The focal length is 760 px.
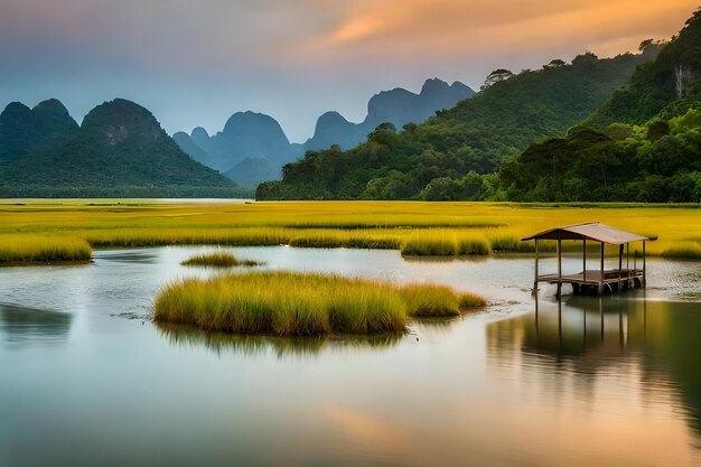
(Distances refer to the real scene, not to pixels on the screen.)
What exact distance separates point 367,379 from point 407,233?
40.0 metres

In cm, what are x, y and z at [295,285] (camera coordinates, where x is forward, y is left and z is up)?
(2059, 150, -139)

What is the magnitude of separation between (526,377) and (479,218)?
55368 millimetres

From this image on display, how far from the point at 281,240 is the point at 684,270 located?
1093 inches

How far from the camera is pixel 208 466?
32.3 ft

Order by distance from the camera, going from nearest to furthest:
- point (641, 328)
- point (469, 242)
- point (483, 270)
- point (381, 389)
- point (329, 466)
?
1. point (329, 466)
2. point (381, 389)
3. point (641, 328)
4. point (483, 270)
5. point (469, 242)

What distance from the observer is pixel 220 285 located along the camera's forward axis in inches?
852

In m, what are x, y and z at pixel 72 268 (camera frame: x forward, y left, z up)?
(36.69, 13.42, -1.67)

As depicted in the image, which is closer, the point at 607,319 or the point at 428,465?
the point at 428,465

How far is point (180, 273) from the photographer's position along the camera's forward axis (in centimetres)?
3428

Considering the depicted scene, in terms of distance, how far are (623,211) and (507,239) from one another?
36.5 metres

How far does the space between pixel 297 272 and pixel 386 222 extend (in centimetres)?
3869

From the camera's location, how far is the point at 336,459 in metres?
10.0

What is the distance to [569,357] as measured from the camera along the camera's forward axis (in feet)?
53.8

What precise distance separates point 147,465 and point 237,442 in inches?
54.1

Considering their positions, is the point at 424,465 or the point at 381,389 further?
the point at 381,389

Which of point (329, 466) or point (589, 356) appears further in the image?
point (589, 356)

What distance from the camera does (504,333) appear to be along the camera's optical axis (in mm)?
19312

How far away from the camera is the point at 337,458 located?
10.1 m

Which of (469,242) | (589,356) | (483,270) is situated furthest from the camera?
(469,242)

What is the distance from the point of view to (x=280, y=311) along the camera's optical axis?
18.5 metres

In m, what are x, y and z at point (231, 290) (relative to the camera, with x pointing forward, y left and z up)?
(20.25, 3.17, -1.52)

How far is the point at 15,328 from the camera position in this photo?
2031 cm
